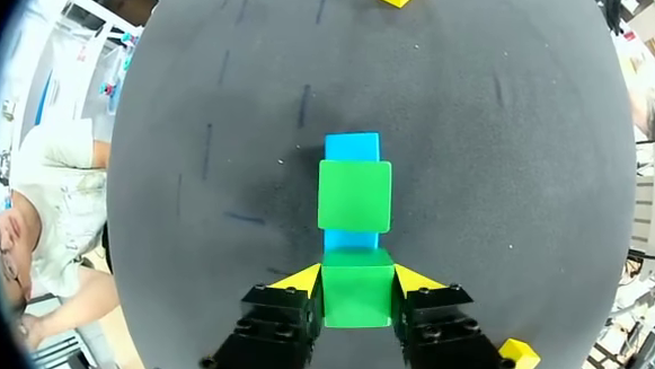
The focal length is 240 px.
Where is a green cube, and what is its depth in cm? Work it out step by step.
Position in the image: (354, 189)
Opposite edges: (318, 195), (390, 197)
Apparent size = sqrt((390 - 318)**2 + (197 - 195)**2) = 72 px
Real size ~ 3.0 cm
Depth = focal length * real size / apparent size = 240 * 3.0 / 72 = 10.0 cm
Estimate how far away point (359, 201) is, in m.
0.097
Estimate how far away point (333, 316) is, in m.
0.089
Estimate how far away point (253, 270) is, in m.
0.162
